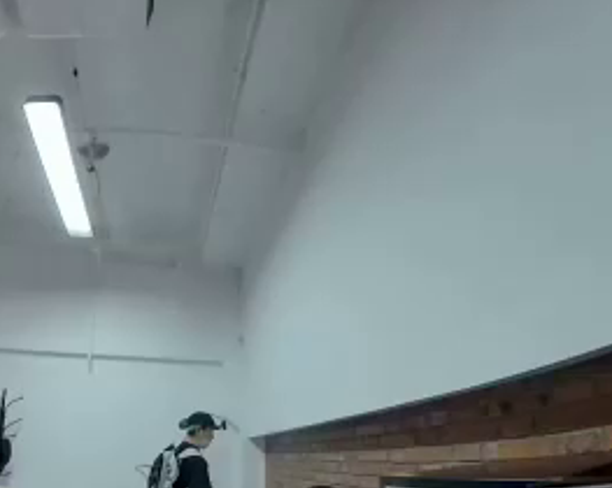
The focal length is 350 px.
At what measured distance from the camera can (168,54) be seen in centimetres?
183.9

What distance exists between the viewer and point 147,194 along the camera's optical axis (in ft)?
8.753

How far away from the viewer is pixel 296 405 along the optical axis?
5.935 ft

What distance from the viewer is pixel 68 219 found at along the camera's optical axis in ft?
7.108

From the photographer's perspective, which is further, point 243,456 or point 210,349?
point 210,349

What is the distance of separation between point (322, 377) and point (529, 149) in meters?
1.244

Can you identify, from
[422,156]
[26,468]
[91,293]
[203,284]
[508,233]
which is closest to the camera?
[508,233]

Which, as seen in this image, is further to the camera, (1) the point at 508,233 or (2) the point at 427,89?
(2) the point at 427,89

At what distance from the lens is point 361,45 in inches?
65.36

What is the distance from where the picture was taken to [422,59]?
1224mm

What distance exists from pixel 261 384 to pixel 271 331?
1.422ft

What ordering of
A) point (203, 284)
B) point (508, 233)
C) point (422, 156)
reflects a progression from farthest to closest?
point (203, 284)
point (422, 156)
point (508, 233)

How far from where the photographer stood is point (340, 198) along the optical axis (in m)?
1.713

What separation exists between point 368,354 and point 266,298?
146.8 cm

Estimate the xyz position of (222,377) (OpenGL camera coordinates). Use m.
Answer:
(-0.731, -1.184, -2.928)

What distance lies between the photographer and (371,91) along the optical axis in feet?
5.104

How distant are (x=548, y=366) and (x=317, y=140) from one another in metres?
1.676

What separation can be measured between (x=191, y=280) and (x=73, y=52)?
2221 millimetres

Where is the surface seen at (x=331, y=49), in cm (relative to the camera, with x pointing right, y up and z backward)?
(16.1, 103.0, -189.4)

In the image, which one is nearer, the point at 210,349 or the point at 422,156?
the point at 422,156

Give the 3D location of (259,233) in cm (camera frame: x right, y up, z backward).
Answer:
(-39.3, 9.7, -307.8)

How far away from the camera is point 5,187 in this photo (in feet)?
7.747

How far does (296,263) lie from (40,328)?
2393mm
